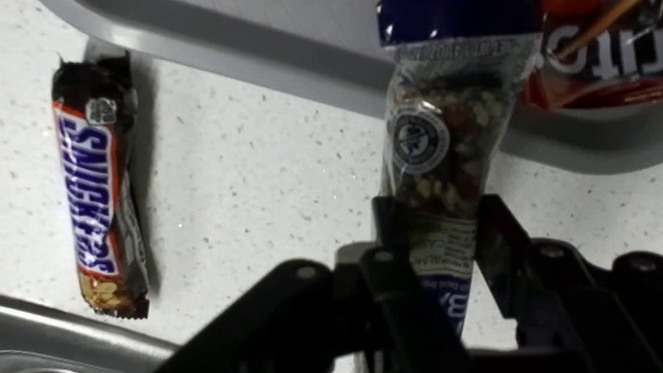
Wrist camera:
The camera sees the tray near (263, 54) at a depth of 211 millimetres.
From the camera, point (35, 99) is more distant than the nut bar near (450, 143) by 90 millimetres.
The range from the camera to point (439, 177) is 151 millimetres.
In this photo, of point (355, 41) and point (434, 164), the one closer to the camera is point (434, 164).
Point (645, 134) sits 229 millimetres from the camera.
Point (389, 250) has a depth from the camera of 129 millimetres.
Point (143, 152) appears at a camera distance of 248 millimetres.
